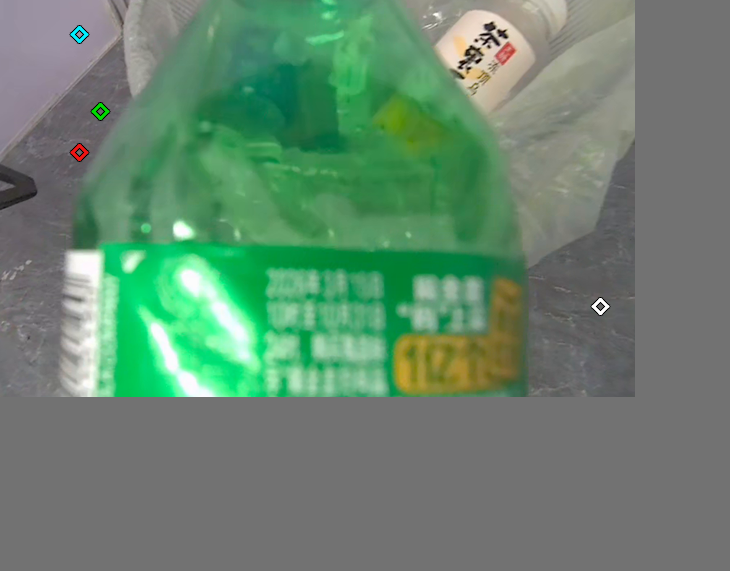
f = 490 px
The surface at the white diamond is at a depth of 43.9 centimeters.
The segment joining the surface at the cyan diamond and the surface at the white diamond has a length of 78.4 centimeters.
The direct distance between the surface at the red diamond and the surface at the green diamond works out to 7.3 centimeters.
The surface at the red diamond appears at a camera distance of 63.0 centimeters.
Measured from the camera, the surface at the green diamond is 67.5 centimeters away.
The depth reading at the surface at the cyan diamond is 77.1 centimeters.
